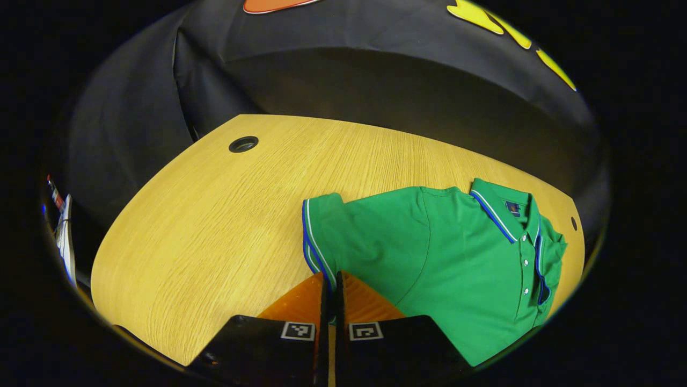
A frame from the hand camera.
Question: how far is point (413, 179) from point (451, 181) in real life
Roughly is fine. Write numbers in words.
Answer: seventy-seven millimetres

Question: How far does the camera sit from point (391, 163)? Roughly is fine. Write numbers in words.
Answer: two hundred seventy-nine millimetres

Question: What's the depth to point (396, 179)? Roughly is fine. Write numbers in words.
Answer: two hundred fifty-four millimetres

Question: Report the depth value at point (413, 179). Roughly is fine. Write numbers in words.
Answer: two hundred fifty-six millimetres

Question: What is the distance between the camera and point (386, 173)? Roughly is fine. Write numbers in words.
Answer: two hundred sixty-two millimetres

